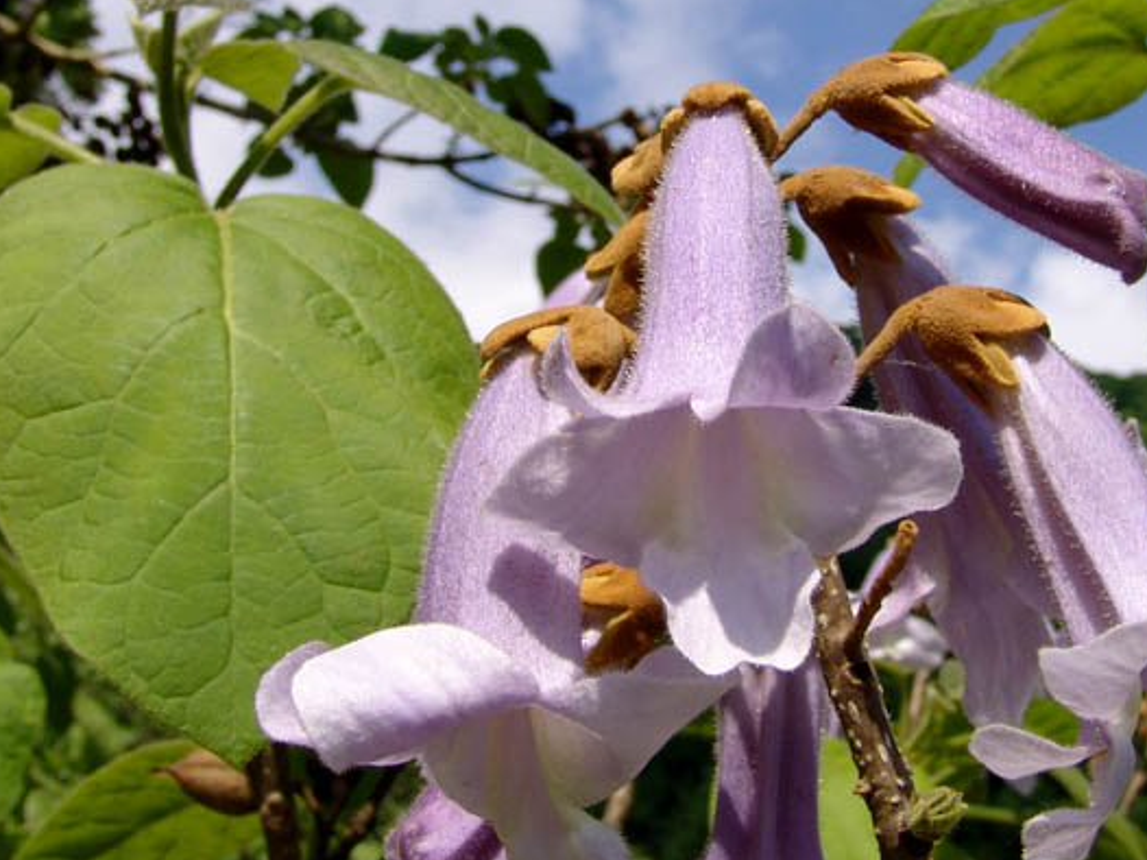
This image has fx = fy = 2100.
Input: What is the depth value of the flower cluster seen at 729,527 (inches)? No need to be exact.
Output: 8in
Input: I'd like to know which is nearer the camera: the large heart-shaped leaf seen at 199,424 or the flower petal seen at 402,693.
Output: the flower petal
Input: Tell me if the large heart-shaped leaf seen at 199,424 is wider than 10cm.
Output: no
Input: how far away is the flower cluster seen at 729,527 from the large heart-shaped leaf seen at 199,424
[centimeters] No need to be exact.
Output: 6cm
